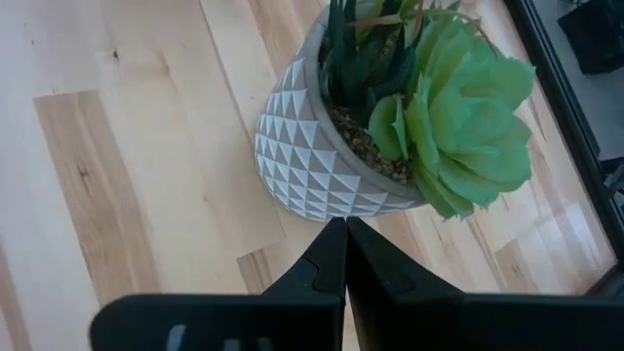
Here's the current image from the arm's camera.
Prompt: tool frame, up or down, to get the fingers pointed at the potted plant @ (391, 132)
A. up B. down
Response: A

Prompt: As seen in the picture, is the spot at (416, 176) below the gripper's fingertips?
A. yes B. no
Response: B

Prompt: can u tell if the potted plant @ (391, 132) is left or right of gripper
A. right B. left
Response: A

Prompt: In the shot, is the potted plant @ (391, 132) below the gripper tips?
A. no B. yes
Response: A

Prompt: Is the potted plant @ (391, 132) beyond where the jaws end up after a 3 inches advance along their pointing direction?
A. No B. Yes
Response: A

